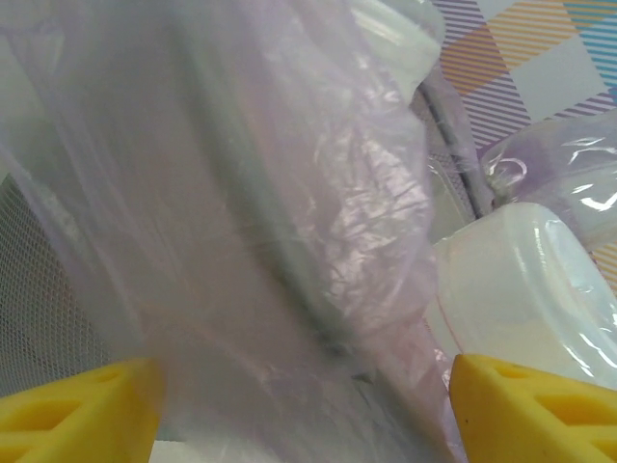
- is the camera less than 98 centimetres away from point (492, 36)
- Yes
- is the camera less than 20 centimetres away from point (439, 119)
- No
- is the camera less than 40 centimetres away from point (458, 132)
- Yes
- is the camera less than 19 centimetres away from point (483, 398)
- Yes
- is the camera less than 58 centimetres away from point (456, 107)
- Yes
